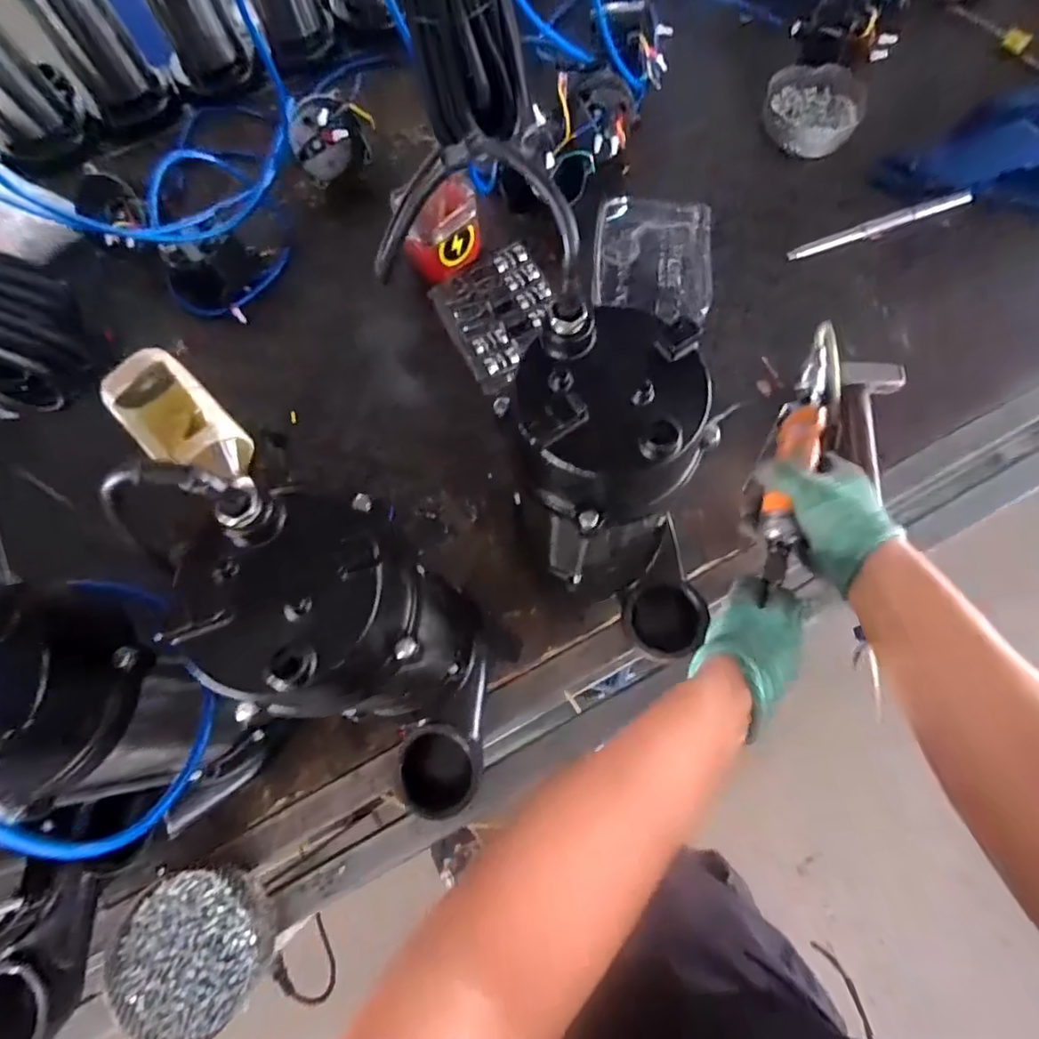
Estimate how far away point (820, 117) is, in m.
0.767
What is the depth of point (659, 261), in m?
0.712
